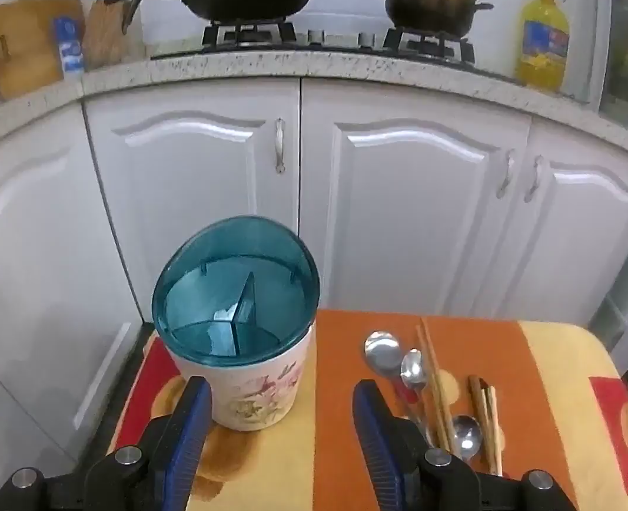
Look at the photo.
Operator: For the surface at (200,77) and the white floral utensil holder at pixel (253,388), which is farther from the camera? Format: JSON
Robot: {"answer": "surface at (200,77)"}
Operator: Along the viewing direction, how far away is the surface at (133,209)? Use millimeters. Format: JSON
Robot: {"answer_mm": 753}
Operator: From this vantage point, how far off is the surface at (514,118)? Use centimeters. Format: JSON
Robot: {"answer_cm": 58.2}
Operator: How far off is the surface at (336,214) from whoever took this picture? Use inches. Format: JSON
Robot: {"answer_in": 29.1}
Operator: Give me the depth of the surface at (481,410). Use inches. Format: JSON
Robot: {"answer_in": 11.8}
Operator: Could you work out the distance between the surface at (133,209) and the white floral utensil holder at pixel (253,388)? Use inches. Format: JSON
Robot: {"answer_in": 26.4}
